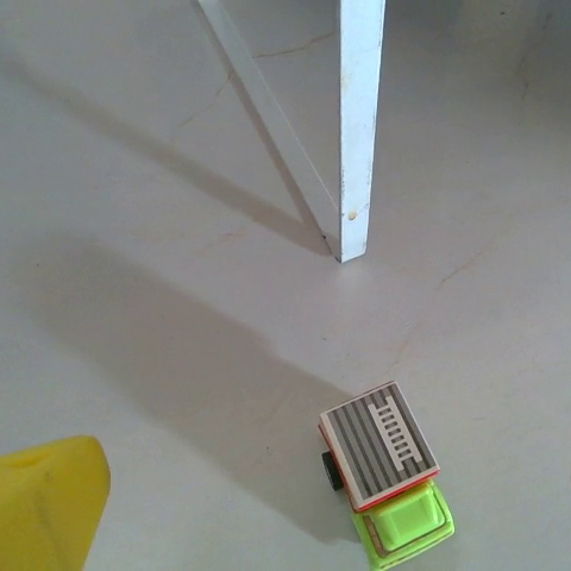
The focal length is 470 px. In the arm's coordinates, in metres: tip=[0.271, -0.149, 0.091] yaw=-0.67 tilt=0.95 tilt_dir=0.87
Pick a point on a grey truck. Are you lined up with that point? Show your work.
Grey truck: pixel (378, 446)
Going straight down, the gripper lands at: (331, 491)
Offset right in the image ≈ 0.013 m
Offset up in the image ≈ 0.010 m
Image right, in the arm's axes = (cos(yaw), sin(yaw)) = (cos(-0.67), sin(-0.67)) = (0.784, -0.621)
Image up, in the arm's axes = (-sin(yaw), cos(yaw)) = (0.621, 0.784)
Move = offset right · image right + offset up · image up = 0.013 · (0.784, -0.621) + 0.010 · (0.621, 0.784) = (0.016, 0.000) m
New position = tip + move = (0.271, -0.149) + (0.016, 0.000) = (0.287, -0.149) m
Distance to move = √(0.016² + 0.000²) = 0.016 m
Lined up (within 0.02 m)? 0.016 < 0.02, so yes
